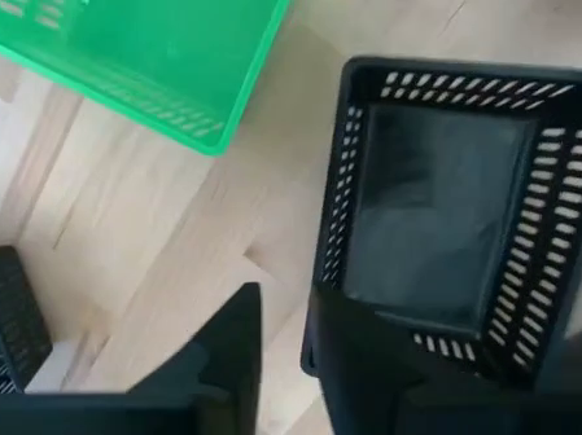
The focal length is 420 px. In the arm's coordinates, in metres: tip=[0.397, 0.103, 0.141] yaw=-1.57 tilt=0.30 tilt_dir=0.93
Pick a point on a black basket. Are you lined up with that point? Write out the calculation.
Black basket: pixel (565, 108)
Spot straight below the gripper: (317, 239)
Gap right in the image ≈ 0.105 m
Gap up in the image ≈ 0.059 m
Image right, in the arm's axes = (cos(yaw), sin(yaw)) = (cos(-1.57), sin(-1.57)) = (0.001, -1.000)
Image up, in the arm's axes = (-sin(yaw), cos(yaw)) = (1.000, 0.001)
Move = gap right × image right + gap up × image up = 0.105 × (0.001, -1.000) + 0.059 × (1.000, 0.001) = (0.059, -0.105) m
Goal = tip + move = (0.397, 0.103) + (0.059, -0.105) = (0.456, -0.002) m
Length of the move = √(0.059² + (-0.105)²) = 0.120 m
Lined up (within 0.02 m)? 0.120 ≥ 0.02, so no
